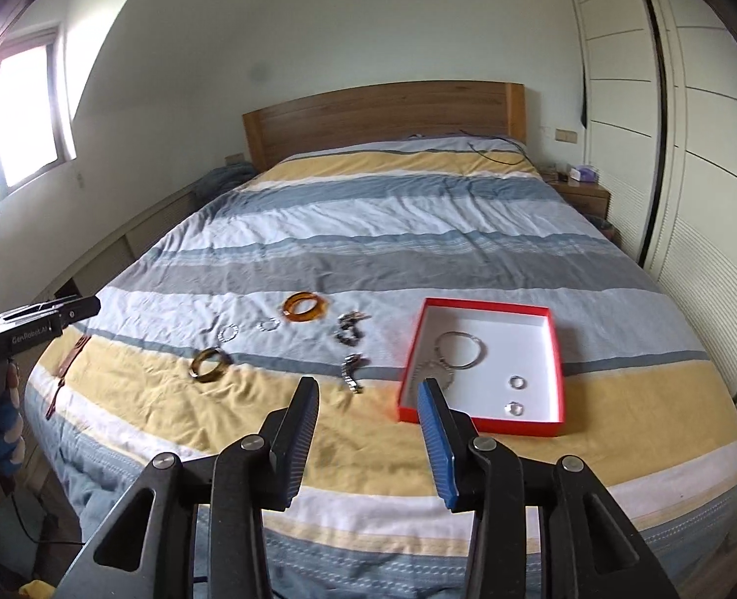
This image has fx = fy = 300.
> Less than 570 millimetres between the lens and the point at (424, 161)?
no
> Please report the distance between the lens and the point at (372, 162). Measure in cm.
143.8 centimetres
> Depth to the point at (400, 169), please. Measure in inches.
54.4 inches
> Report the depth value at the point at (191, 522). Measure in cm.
5.3 centimetres
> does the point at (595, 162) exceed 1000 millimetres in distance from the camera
yes
